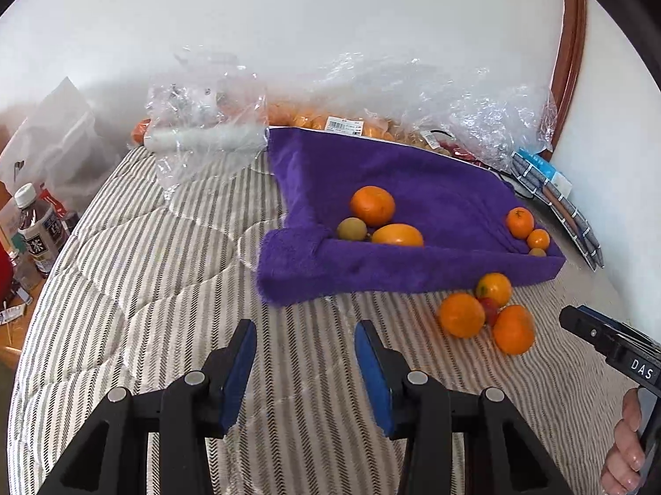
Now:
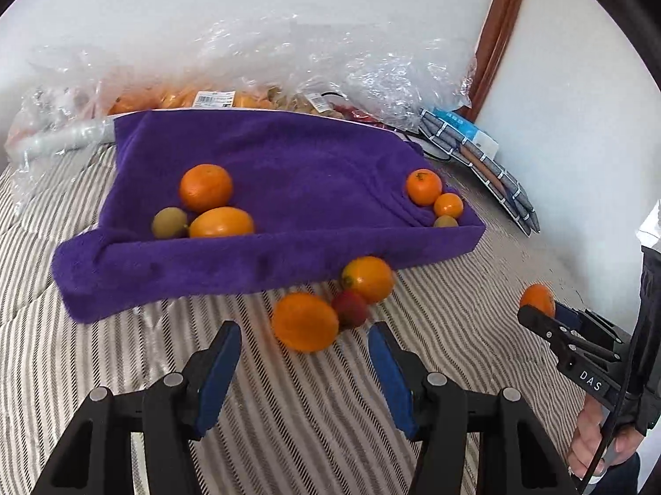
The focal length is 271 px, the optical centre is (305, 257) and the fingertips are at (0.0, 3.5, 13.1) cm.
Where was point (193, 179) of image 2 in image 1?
[366, 197]
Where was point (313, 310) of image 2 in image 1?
[471, 306]
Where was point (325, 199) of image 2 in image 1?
[451, 226]
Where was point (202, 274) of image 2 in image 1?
[387, 274]
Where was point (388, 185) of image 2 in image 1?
[494, 219]
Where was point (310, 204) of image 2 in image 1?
[443, 229]
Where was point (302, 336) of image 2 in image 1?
[463, 326]
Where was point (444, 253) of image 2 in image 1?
[537, 278]
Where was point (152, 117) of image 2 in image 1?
[304, 135]
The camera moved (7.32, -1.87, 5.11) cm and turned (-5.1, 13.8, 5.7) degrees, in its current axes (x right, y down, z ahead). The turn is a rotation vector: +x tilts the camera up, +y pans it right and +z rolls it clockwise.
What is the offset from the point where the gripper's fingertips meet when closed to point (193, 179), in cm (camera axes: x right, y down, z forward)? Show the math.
Match in image 1: (366, 197)
Lens distortion: too large to triangulate
Depth by eye ≈ 17.6 cm
Right of the camera ≈ -8.0 cm
Down from the camera ≈ -5.6 cm
From the fingertips = (right, down, depth) − fingertips = (-8.0, -5.6, 17.6) − (0.0, 3.5, 13.1) = (-8.0, -9.1, 4.5) cm
Between the fingers? no
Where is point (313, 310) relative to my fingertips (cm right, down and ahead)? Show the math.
Match in image 1: (471, 306)
Lens distortion: too large to triangulate
Depth by eye ≈ 13.8 cm
Right of the camera = (x − centre x) × depth ÷ focal length = (313 − 305) × 13.8 ÷ 271 = 0.4 cm
Down from the camera = (y − centre y) × depth ÷ focal length = (310 − 257) × 13.8 ÷ 271 = 2.7 cm
From the fingertips = (right, down, depth) − fingertips = (0.4, 2.7, 13.8) − (0.0, 3.5, 13.1) = (0.4, -0.8, 0.7) cm
Between the fingers? maybe
